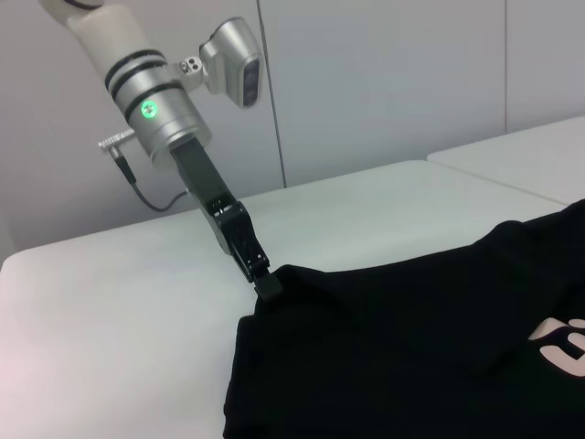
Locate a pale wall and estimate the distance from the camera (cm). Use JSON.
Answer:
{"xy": [384, 81], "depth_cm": 84.0}

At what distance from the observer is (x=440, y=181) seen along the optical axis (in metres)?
0.727

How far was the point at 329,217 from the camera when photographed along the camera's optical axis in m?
0.657

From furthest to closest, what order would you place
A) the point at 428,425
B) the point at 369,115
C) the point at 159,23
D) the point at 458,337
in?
the point at 369,115, the point at 159,23, the point at 458,337, the point at 428,425

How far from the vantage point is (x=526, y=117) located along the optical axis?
938 millimetres

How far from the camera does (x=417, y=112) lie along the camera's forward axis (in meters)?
0.874

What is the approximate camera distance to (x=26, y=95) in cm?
69.8

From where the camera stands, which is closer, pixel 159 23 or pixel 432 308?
pixel 432 308

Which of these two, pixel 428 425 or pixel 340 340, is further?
pixel 340 340

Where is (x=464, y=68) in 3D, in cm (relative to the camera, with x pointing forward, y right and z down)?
(87.2, 26.0, -23.9)

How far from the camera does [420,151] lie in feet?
2.944

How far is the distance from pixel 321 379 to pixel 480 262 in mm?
197

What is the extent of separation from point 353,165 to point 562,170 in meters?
0.298

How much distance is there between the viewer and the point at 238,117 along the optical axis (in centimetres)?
79.1

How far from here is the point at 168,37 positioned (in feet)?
2.399

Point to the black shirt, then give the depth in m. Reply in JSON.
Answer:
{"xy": [410, 347], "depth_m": 0.380}

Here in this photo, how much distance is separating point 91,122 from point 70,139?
3.6 cm

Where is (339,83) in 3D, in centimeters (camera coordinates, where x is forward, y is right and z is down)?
(82.0, 6.1, -20.3)

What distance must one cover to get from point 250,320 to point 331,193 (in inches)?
13.13
